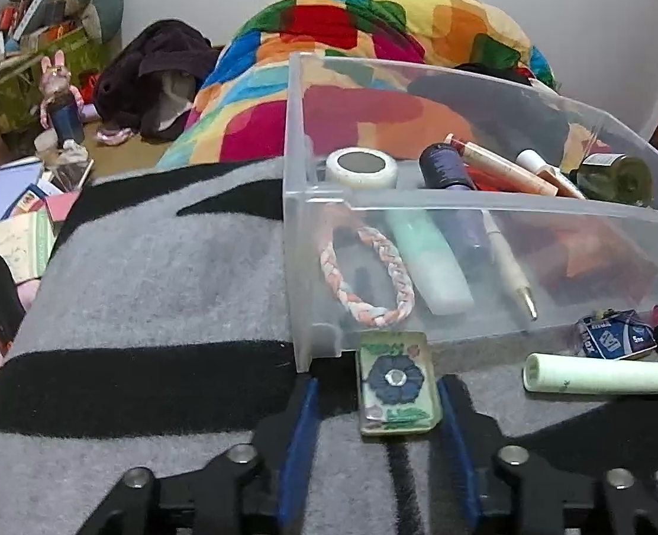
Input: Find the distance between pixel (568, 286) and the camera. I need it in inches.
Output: 4.7 inches
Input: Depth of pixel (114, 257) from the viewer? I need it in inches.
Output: 6.5 inches
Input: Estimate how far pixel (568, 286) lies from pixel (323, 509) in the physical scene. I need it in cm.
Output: 12.2 centimeters
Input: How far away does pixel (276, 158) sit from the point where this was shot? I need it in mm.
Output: 243 millimeters
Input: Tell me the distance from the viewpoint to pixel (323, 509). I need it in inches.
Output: 3.7 inches
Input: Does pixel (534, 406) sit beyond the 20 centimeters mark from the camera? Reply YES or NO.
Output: NO
